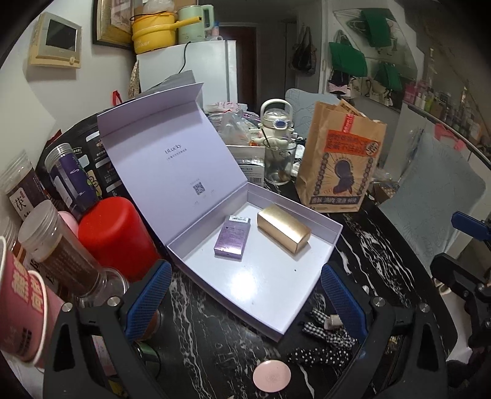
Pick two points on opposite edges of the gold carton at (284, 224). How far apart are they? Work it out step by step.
Actual size ≈ 5.4 cm
Endpoints: (274, 239), (291, 215)
Apparent size = √((291 − 274)² + (239 − 215)²) = 29 px
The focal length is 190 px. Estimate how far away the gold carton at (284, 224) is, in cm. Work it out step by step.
Distance from the camera = focal length × actual size ÷ apparent size = 190 × 5.4 ÷ 29 = 35.4 cm
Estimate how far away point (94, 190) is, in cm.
21.9
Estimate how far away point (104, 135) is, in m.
0.240
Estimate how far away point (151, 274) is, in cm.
8.9
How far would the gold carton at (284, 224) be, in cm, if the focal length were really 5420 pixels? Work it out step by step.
Distance from the camera = focal length × actual size ÷ apparent size = 5420 × 5.4 ÷ 29 = 1009.2 cm
